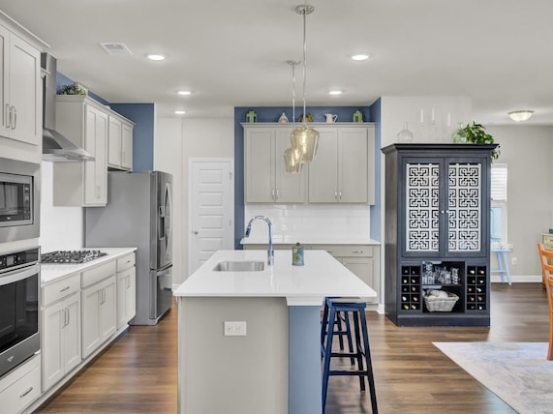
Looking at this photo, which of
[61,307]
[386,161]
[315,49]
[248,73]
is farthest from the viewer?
[386,161]

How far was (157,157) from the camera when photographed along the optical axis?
23.9 ft

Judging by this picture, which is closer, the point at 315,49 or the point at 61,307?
the point at 61,307

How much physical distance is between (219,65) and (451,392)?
11.2 feet

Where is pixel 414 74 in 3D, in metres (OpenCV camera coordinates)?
(1.41, -1.35, 4.96)

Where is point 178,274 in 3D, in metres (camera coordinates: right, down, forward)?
(-1.49, 1.03, 7.36)

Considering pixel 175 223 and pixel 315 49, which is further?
pixel 175 223

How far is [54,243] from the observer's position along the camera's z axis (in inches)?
182

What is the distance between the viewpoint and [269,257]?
3.80m

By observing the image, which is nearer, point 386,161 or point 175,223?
point 386,161

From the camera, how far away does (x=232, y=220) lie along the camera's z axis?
7.38 m

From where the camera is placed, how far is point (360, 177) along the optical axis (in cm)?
628

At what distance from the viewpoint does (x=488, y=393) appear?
3461mm

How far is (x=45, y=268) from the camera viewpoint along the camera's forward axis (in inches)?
145

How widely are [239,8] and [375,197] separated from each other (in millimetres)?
3565

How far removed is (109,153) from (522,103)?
17.1ft

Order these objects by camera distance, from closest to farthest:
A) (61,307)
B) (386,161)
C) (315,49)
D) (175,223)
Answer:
(61,307)
(315,49)
(386,161)
(175,223)

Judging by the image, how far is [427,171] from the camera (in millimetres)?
5449

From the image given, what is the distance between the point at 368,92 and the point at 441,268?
2220 mm

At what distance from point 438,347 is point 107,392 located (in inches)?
116

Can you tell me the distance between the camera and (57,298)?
3369mm

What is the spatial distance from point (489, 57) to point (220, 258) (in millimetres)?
3007

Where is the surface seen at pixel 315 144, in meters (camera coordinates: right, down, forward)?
(0.26, -0.42, 3.28)
